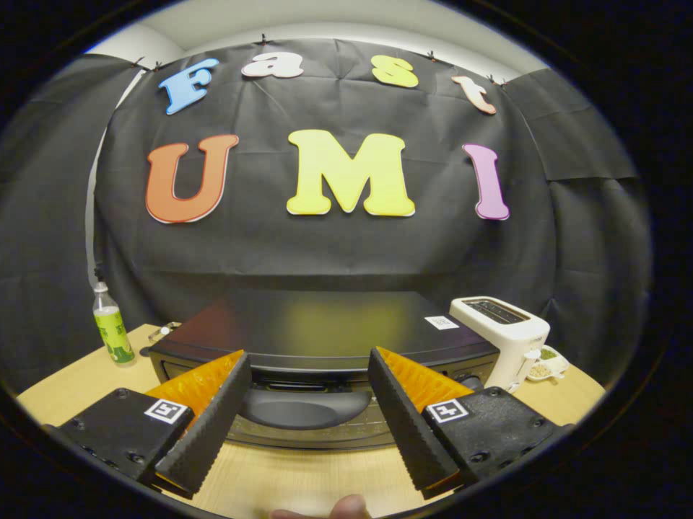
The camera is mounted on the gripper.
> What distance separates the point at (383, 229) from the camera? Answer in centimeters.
Approx. 59.3 cm.
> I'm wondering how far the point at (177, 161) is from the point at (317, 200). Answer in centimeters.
Approx. 45.3 cm.
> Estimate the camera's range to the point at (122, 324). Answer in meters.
Approx. 0.282 m.
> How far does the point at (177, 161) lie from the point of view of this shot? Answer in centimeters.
Approx. 50.6 cm.
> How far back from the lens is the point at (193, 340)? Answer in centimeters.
Approx. 16.9 cm.
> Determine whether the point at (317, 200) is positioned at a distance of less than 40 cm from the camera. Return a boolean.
False
